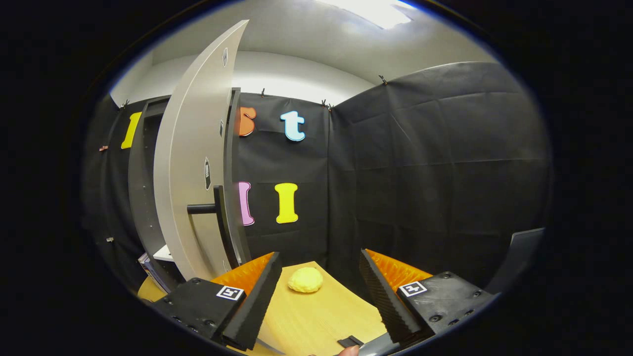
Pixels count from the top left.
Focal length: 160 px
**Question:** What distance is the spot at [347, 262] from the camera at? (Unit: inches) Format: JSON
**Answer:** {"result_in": 34.0}

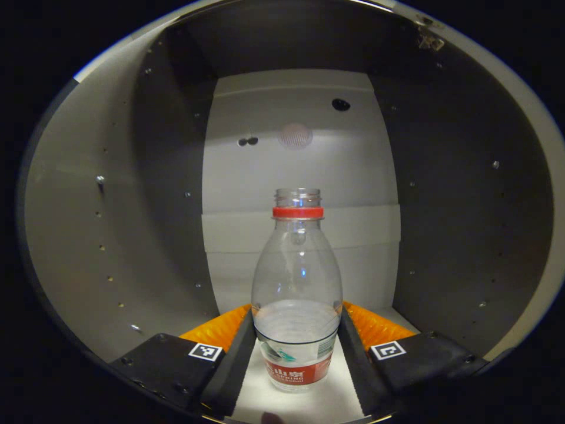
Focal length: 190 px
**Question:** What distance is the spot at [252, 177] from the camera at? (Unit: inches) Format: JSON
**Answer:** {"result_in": 12.5}

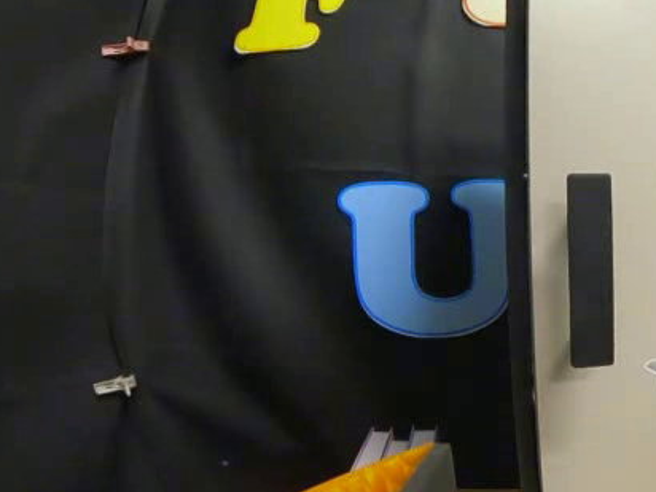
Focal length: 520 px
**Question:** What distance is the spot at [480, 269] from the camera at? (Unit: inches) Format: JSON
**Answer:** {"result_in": 31.1}

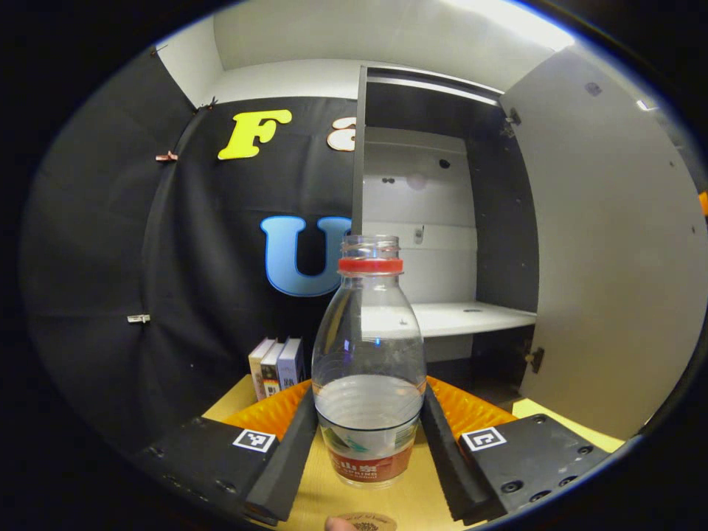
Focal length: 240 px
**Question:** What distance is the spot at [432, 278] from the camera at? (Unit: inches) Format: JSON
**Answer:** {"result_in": 23.5}

